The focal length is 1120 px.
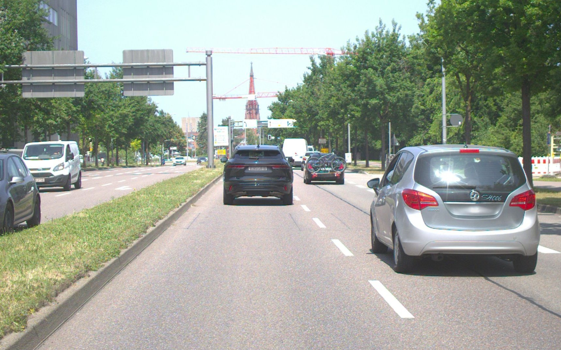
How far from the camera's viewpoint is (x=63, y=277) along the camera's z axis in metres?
11.0

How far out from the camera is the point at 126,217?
20168 millimetres

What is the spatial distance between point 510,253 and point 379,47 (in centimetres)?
6344

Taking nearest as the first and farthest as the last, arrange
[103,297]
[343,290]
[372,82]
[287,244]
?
[103,297]
[343,290]
[287,244]
[372,82]

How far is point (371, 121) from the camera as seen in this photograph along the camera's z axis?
78.2 m

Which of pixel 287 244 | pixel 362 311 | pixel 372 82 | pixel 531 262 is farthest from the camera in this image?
pixel 372 82

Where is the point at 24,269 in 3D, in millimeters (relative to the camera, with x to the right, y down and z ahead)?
(-2616, 965, 11431)

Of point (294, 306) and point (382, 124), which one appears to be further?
point (382, 124)

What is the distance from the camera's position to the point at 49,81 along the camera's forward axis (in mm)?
72695

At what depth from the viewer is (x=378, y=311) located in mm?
10553

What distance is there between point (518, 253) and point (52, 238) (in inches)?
250

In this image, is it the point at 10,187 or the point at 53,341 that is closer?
the point at 53,341

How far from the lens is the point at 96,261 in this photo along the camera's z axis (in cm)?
1260

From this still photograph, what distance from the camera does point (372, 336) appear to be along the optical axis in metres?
9.15

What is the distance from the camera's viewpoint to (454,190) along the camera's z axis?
12686 millimetres

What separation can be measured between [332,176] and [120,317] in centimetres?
3919

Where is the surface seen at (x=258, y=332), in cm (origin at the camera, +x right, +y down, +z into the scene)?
(-18, 129, 925)

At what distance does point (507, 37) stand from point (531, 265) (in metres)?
24.5

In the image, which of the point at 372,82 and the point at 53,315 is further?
the point at 372,82

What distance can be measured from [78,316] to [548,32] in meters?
26.5

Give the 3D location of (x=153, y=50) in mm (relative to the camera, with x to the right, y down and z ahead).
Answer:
(-8297, -8124, 72913)

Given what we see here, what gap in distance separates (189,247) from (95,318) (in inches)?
284

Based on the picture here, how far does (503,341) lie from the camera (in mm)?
8919
